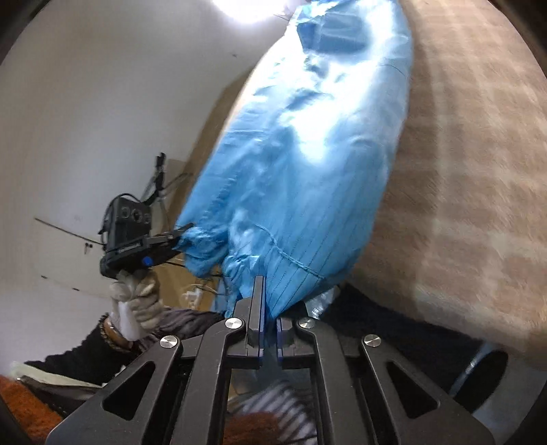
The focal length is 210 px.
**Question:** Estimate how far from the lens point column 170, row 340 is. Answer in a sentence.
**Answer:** Point column 170, row 340 sits about 68 millimeters away.

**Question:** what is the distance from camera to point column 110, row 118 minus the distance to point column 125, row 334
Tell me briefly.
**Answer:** Around 1430 millimeters deeper.

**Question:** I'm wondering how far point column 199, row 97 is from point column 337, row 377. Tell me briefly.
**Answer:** approx 2903 millimeters

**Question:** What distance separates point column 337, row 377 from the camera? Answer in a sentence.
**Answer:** I'd say 51 millimeters.

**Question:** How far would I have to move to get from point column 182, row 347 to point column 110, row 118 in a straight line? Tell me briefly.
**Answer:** Looks like 2721 millimeters.

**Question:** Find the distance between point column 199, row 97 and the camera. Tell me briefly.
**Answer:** Roughly 2211 millimeters from the viewpoint.

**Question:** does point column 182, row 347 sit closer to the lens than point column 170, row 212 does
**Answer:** Yes.

